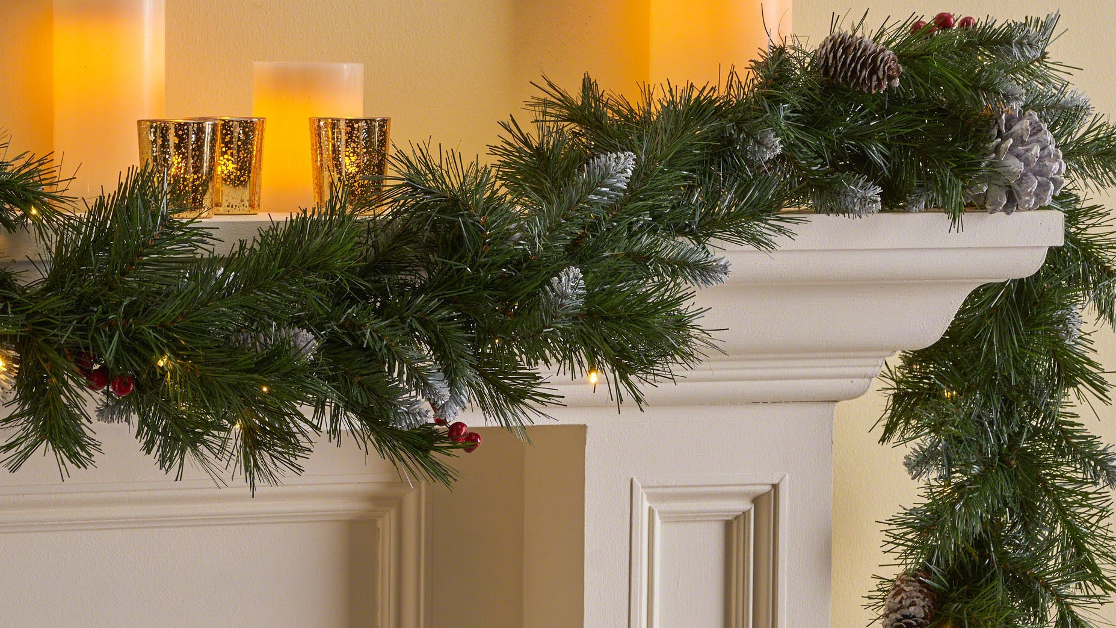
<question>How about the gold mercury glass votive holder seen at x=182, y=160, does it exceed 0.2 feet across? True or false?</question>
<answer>False</answer>
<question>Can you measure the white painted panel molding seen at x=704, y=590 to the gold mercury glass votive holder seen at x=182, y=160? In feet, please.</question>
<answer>1.5 feet</answer>
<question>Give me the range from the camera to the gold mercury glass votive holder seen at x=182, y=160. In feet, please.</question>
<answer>4.8 feet</answer>
